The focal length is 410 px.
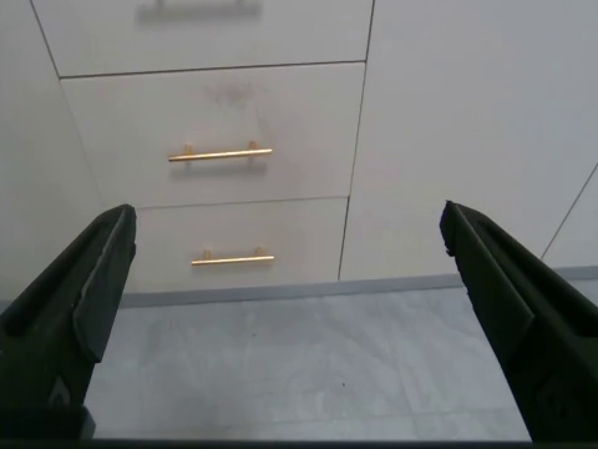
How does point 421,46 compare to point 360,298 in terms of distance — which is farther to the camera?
point 360,298

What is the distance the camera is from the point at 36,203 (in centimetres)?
61.6

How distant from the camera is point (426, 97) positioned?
0.572 metres

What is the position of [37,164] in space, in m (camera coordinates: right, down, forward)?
(-0.388, -0.090, 0.569)

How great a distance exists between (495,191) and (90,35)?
646mm

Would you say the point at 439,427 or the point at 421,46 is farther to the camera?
the point at 439,427

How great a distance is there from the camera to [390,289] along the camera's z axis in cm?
91.2

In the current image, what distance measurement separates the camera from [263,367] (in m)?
0.778

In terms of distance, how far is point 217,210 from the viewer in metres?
0.657

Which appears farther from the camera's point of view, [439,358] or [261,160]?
[439,358]

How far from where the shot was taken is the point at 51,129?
535 mm

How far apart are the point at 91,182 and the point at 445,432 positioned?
725 mm

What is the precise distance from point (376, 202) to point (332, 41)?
0.276 m

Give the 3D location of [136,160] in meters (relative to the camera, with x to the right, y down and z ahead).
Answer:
(-0.240, -0.095, 0.581)

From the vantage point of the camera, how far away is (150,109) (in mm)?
531

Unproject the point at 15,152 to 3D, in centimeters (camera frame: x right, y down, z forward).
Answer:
(-41.2, -10.5, 55.3)

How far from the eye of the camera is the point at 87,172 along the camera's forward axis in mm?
587

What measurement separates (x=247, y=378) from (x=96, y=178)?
0.450 m

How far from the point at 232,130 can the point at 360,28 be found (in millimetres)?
210

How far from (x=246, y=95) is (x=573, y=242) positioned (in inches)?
27.28

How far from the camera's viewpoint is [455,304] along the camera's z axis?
0.897m
